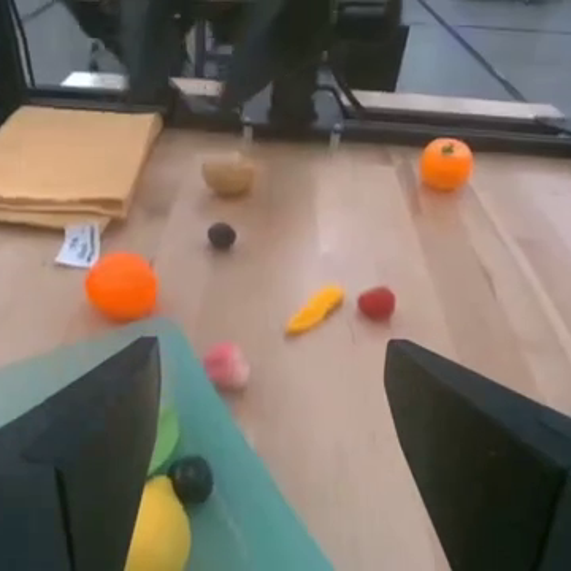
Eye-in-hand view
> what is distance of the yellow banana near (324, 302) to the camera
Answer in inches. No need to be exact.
Roughly 16 in
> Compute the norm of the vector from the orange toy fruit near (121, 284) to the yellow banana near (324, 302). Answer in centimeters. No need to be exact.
Roughly 15 cm
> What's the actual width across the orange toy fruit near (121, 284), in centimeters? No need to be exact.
Roughly 5 cm
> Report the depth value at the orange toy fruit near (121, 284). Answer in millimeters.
Roughly 366 mm
